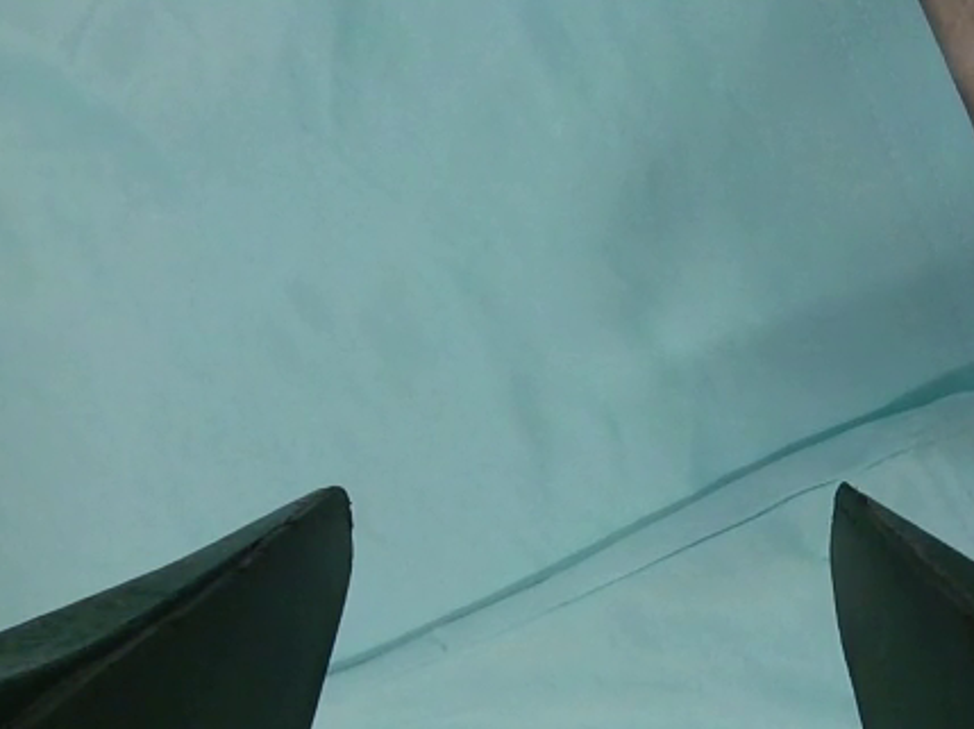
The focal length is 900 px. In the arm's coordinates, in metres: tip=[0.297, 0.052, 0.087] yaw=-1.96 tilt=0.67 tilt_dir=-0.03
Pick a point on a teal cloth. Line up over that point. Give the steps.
Teal cloth: at (546, 207)
Spot straight below the gripper: (683, 399)
Offset right in the picture: about -0.034 m
Offset up in the picture: about 0.046 m
Picture right, in the arm's axes = (cos(yaw), sin(yaw)) = (cos(-1.96), sin(-1.96)) = (-0.379, -0.925)
Picture up, in the arm's axes = (-sin(yaw), cos(yaw)) = (0.925, -0.379)
Move = offset right * picture right + offset up * picture up = -0.034 * (-0.379, -0.925) + 0.046 * (0.925, -0.379) = (0.055, 0.014) m
Goal = tip + move = (0.297, 0.052) + (0.055, 0.014) = (0.352, 0.066) m
Length of the move = sqrt(0.055^2 + 0.014^2) = 0.057 m
Lined up already (within 0.02 m)? 0.057 >= 0.02, so no
